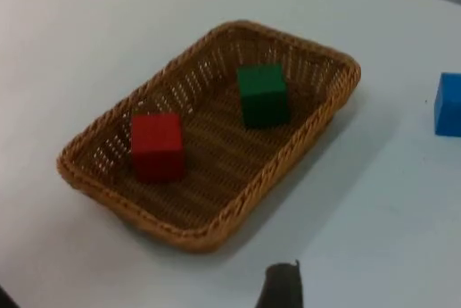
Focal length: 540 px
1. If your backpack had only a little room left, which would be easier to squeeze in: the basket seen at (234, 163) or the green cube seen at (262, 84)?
the green cube
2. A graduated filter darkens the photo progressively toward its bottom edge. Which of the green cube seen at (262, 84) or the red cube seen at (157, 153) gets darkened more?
the red cube
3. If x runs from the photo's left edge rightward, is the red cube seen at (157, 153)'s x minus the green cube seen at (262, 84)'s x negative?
yes
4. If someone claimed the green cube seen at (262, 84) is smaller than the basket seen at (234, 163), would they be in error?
no
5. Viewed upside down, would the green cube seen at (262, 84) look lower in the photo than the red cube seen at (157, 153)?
yes
